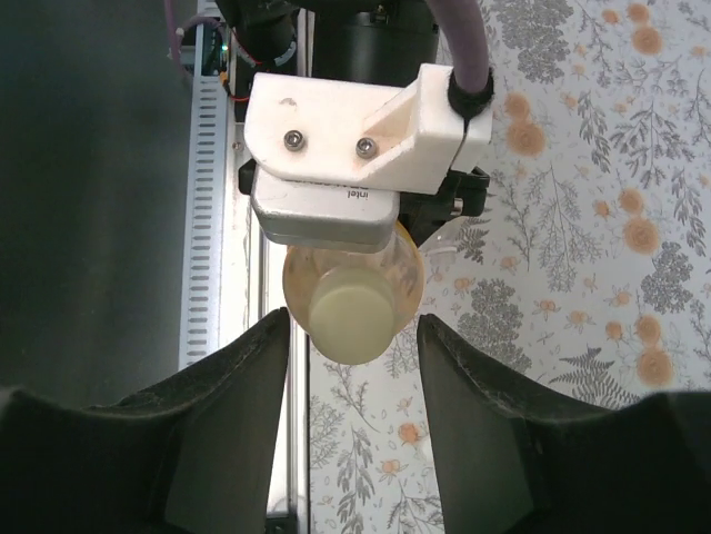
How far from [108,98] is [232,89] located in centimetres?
14.2

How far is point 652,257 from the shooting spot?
0.49m

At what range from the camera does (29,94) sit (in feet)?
1.61

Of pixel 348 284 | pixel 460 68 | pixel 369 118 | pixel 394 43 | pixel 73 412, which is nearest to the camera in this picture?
pixel 73 412

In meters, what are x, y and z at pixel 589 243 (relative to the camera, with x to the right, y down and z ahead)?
(0.263, -0.025, 0.493)

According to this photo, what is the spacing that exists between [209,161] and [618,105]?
49.4cm

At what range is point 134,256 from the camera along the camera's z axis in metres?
0.46

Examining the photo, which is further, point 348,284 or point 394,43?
point 394,43

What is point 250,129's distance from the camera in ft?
0.40

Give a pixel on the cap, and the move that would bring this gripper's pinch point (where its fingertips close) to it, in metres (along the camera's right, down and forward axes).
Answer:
[350,319], offset (-0.001, -0.001, -0.003)

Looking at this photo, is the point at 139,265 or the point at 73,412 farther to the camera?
the point at 139,265

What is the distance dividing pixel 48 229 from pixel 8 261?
0.05 metres

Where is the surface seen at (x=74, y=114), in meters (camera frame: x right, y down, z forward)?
(-0.320, -0.171, 0.490)

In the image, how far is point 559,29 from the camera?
54.9 cm

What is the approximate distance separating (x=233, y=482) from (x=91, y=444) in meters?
0.04

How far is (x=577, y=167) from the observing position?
1.678 feet

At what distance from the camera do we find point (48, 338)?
1.443 feet

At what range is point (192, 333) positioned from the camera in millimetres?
449
